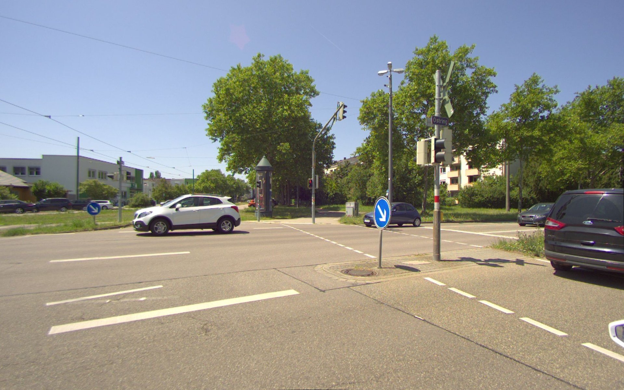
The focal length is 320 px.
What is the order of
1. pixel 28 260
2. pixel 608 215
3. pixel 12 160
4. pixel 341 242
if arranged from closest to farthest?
pixel 608 215 < pixel 28 260 < pixel 341 242 < pixel 12 160

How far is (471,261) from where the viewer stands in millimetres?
7093

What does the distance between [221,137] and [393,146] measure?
1769 cm

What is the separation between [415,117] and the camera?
24.3ft

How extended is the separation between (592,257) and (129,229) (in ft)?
49.1

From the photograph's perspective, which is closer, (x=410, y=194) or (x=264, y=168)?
(x=264, y=168)

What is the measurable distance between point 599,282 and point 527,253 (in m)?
1.10

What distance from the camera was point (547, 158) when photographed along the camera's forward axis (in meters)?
33.3

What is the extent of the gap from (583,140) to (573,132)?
151cm

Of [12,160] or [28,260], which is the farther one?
[12,160]

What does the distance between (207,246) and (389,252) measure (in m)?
4.99

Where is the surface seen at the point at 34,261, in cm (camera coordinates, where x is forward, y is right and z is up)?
(681, -595, -130)

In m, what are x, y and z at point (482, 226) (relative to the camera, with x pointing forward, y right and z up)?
(15.38, 8.10, -1.36)

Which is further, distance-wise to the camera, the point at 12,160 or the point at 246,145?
the point at 12,160

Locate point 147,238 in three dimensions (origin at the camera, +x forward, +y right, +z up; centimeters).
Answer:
(1065, -555, -133)

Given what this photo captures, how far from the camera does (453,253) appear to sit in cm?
786

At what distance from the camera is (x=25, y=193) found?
167 ft

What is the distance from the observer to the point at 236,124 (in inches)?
1218

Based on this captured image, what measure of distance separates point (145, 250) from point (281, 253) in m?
3.49

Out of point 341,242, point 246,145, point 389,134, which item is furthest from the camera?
point 246,145

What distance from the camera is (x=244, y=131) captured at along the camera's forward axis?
3070cm

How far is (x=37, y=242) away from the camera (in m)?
9.46

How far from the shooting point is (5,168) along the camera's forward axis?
5848cm
